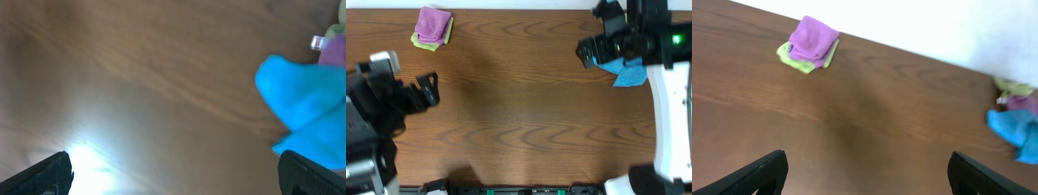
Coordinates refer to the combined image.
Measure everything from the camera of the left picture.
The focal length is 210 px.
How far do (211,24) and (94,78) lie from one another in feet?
0.88

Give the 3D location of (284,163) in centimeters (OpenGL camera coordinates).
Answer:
(4.8, -2.8, -9.2)

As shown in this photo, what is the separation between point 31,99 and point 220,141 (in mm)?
403

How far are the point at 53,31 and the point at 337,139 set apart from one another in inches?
23.17

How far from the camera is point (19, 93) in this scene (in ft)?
1.48

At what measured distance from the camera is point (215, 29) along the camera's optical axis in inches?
17.43

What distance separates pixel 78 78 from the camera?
448 mm

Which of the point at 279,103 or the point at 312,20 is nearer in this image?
the point at 279,103

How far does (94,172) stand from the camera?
430 mm

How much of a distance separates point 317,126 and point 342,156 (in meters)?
0.06

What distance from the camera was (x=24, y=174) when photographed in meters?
0.07

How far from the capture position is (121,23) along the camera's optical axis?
45.3 centimetres

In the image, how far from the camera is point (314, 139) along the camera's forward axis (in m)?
0.38

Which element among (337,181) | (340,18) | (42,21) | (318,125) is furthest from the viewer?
(42,21)

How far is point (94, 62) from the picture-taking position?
449 mm

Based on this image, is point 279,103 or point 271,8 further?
point 271,8

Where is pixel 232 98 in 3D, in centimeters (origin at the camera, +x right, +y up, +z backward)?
(11.8, -0.2, -43.0)
